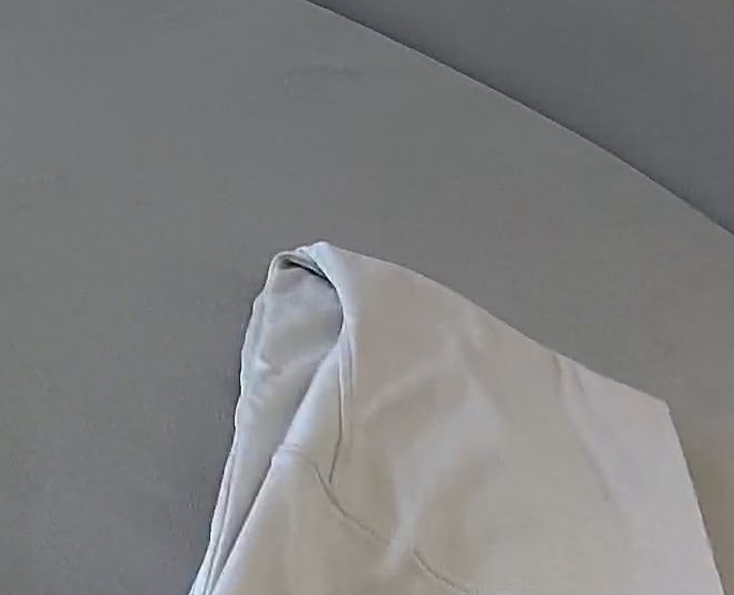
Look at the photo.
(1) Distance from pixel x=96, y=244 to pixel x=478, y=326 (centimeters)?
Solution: 15.0 cm
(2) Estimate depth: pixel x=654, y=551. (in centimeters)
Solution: 29.7 cm
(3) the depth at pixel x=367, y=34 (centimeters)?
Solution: 59.6 cm
